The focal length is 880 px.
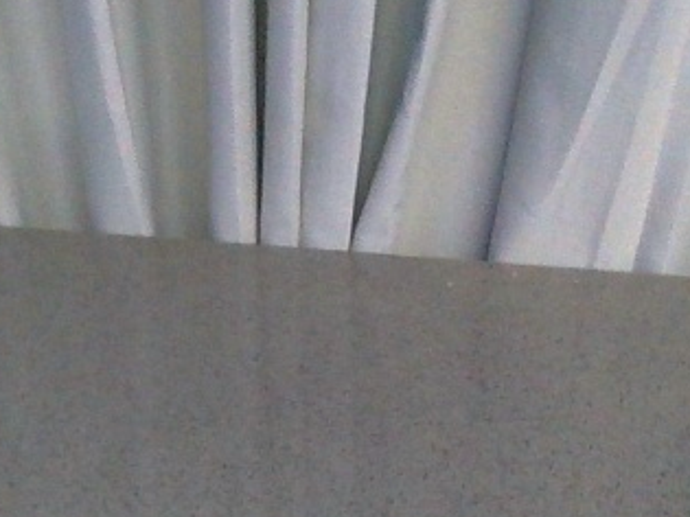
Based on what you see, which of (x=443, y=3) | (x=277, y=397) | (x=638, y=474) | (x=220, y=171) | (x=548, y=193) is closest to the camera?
(x=638, y=474)

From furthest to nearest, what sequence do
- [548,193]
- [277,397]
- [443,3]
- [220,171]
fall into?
1. [220,171]
2. [548,193]
3. [443,3]
4. [277,397]

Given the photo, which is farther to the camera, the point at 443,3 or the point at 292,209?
the point at 292,209

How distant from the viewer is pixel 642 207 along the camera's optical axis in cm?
62.6

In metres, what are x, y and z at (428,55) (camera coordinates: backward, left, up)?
(-0.590, -0.052, 0.130)

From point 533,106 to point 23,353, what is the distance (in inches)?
14.60

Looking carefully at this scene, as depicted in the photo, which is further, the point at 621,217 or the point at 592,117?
the point at 621,217

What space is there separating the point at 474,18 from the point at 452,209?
0.463 feet

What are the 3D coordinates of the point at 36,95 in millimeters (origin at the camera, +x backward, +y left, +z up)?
(-682, 244, 129)

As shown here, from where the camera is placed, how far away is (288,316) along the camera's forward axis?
0.598 m

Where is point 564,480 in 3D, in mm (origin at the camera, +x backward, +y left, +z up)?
(-456, -113, -116)

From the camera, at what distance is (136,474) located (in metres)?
0.445

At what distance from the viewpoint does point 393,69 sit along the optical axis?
0.608 m

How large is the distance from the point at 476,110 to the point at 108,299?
0.290 meters

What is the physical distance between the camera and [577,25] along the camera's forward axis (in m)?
0.563

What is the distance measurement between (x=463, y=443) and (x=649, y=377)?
0.138 m

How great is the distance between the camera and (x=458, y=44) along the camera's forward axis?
1.970ft

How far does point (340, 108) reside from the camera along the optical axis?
24.17 inches

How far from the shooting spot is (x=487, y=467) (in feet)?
1.517

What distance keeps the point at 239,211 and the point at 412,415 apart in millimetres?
246

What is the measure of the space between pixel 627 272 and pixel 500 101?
161 millimetres

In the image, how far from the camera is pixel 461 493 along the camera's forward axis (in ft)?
1.455

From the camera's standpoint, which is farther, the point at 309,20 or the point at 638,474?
the point at 309,20
